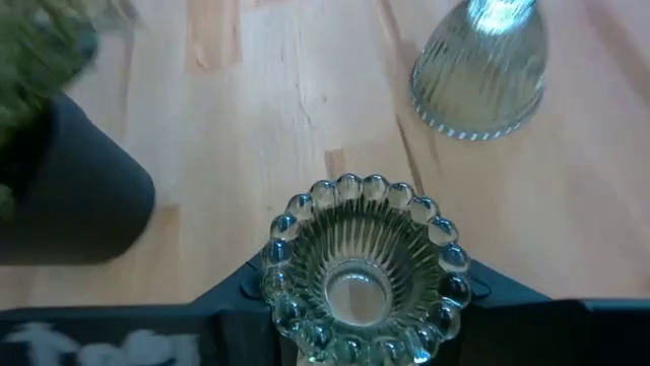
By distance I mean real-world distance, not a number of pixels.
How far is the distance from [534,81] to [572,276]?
3.74 inches

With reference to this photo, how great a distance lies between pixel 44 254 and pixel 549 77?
10.71 inches

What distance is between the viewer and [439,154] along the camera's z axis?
18.1cm

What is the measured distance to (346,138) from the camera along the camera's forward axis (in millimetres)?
195

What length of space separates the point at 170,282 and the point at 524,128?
210mm

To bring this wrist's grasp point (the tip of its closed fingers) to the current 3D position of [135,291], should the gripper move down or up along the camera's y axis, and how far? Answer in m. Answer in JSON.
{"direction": "down", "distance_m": 0.042}

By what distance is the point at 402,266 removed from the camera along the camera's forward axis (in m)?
0.09

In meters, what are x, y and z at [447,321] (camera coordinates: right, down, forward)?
(0.025, 0.028, 0.066)

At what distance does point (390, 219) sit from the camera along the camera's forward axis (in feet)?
0.31

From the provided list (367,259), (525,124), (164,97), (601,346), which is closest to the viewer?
(601,346)

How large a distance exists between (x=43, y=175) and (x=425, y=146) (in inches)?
6.80

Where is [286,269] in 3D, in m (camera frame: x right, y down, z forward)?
(-0.008, 0.019, 0.071)

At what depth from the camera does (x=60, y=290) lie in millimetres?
191

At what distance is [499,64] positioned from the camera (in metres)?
0.16

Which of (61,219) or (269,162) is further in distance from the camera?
(269,162)

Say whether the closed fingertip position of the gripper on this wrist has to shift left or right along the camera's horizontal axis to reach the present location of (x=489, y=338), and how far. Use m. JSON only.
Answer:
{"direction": "right", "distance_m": 0.017}

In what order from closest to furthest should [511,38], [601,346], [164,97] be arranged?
[601,346], [511,38], [164,97]

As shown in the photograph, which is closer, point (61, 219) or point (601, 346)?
point (601, 346)

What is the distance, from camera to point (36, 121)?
0.12 meters

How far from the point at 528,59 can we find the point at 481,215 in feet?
0.26

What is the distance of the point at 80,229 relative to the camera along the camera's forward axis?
0.15 meters

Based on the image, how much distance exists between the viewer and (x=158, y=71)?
246 millimetres

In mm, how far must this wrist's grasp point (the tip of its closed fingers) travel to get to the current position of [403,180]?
81

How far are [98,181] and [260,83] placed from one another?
0.12 meters

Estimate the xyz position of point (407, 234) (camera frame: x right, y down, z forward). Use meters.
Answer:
(0.023, 0.014, 0.090)

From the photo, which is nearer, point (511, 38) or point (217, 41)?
point (511, 38)

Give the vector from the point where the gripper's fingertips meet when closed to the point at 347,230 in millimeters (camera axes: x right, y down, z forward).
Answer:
(-3, -5, -12)
